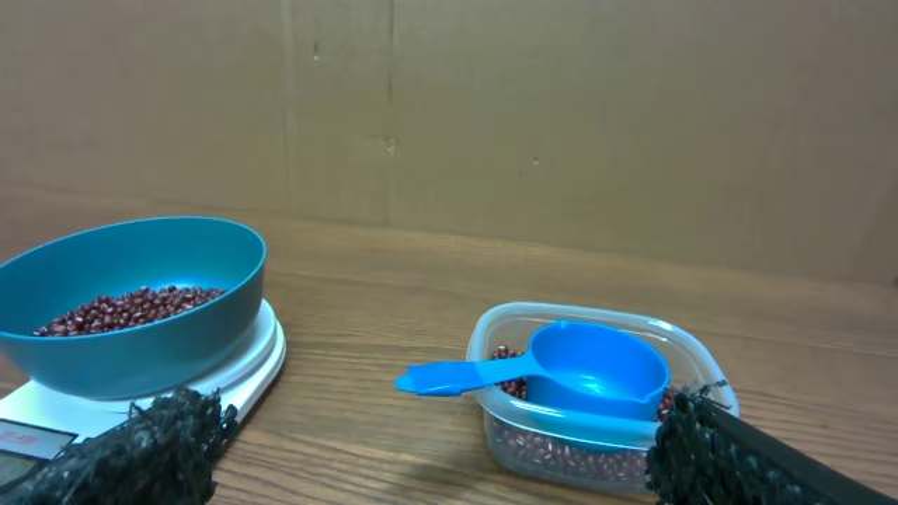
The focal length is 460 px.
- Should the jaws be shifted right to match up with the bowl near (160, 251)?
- no
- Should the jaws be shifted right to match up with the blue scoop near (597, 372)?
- yes
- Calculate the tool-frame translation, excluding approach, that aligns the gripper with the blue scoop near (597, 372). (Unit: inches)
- 4.2in right; 5.5in down
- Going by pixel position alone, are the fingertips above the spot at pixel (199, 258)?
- no
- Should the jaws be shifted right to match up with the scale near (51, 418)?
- no
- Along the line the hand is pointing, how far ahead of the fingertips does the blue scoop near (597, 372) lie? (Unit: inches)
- 7.3in
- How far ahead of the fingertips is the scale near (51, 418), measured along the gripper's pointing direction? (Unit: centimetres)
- 14.4cm
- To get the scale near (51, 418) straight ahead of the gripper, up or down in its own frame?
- down
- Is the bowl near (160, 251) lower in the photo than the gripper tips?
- no
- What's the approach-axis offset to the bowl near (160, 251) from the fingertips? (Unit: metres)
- 0.274m
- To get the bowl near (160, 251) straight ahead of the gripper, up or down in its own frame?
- down
